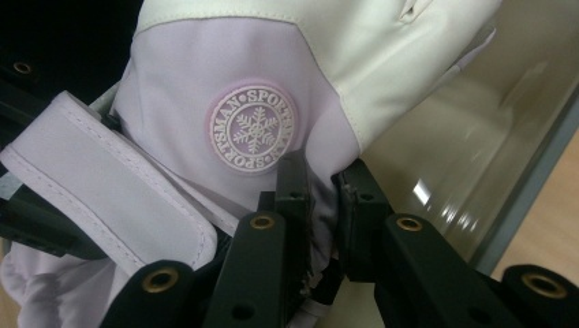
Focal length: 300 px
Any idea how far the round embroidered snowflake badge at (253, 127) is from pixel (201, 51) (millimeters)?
25
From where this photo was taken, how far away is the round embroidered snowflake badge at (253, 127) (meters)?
0.087
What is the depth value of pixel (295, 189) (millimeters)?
78
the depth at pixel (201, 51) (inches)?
3.1
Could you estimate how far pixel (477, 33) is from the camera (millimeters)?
83
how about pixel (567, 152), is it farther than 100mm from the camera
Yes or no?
Yes.
